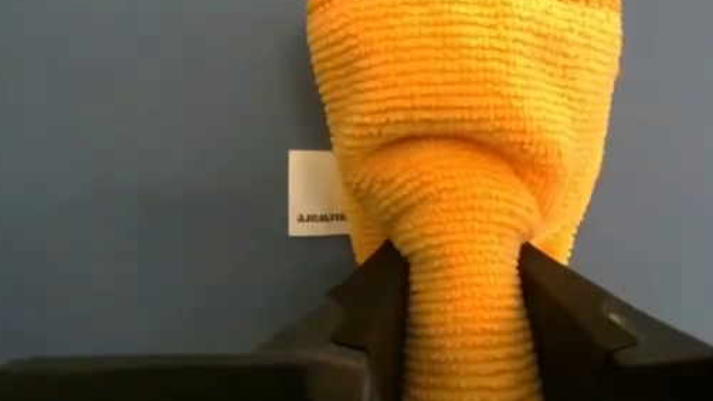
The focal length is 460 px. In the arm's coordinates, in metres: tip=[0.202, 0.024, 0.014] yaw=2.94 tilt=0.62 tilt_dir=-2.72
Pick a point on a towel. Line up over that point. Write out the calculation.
Towel: at (462, 165)
Where the gripper would land: (444, 259)
Offset right in the image ≈ -0.013 m (measured in the arm's xy plane; from this camera angle, the point appears right of the landing spot)
Offset up in the image ≈ 0.023 m
Image right, in the arm's axes = (cos(yaw), sin(yaw)) = (cos(2.94), sin(2.94)) = (-0.980, 0.200)
Image up, in the arm's axes = (-sin(yaw), cos(yaw)) = (-0.200, -0.980)
Move = offset right × image right + offset up × image up = -0.013 × (-0.980, 0.200) + 0.023 × (-0.200, -0.980) = (0.008, -0.025) m
Goal = tip + move = (0.202, 0.024) + (0.008, -0.025) = (0.210, -0.001) m
Distance to move = √(0.008² + (-0.025)²) = 0.026 m
Lined up to begin with (within 0.02 m)? 0.026 ≥ 0.02, so no
